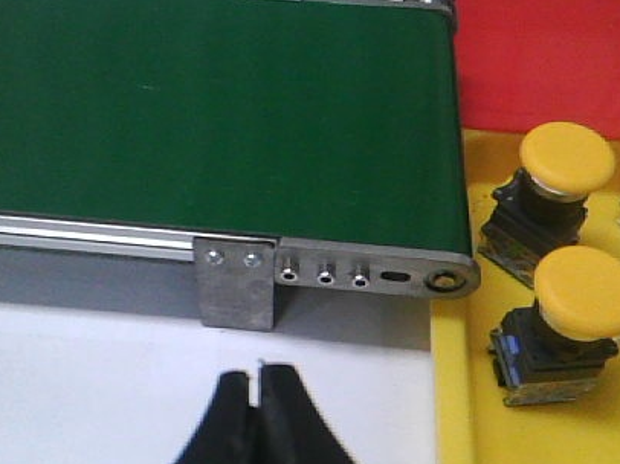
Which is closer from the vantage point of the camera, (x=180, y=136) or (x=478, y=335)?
(x=180, y=136)

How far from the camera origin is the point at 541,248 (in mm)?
351

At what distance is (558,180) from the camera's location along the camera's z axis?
31.6 cm

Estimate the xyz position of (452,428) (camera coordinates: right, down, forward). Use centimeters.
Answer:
(5.7, 7.8, 30.8)

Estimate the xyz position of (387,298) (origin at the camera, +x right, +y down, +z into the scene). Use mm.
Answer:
(37, 32, 369)

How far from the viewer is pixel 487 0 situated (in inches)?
19.97

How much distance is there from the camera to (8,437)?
315 mm

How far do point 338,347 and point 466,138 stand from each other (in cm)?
12.9

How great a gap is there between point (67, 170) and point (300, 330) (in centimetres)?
12.9

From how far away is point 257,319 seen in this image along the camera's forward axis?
344mm

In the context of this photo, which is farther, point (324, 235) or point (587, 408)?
point (587, 408)

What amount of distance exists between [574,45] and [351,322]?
0.819 feet

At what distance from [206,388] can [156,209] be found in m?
0.09

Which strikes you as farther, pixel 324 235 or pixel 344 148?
pixel 344 148

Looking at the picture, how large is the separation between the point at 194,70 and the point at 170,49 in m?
0.02

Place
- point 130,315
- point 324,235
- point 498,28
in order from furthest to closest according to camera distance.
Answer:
point 498,28
point 130,315
point 324,235

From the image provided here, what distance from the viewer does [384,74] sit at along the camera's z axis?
356mm

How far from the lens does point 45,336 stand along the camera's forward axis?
0.34m

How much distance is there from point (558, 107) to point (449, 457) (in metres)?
0.24

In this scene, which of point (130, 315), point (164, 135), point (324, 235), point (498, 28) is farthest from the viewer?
point (498, 28)

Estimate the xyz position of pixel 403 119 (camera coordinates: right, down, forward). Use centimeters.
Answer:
(4.2, -5.0, 34.0)

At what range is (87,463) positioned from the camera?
311 millimetres

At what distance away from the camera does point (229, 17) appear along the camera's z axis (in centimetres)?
37.2
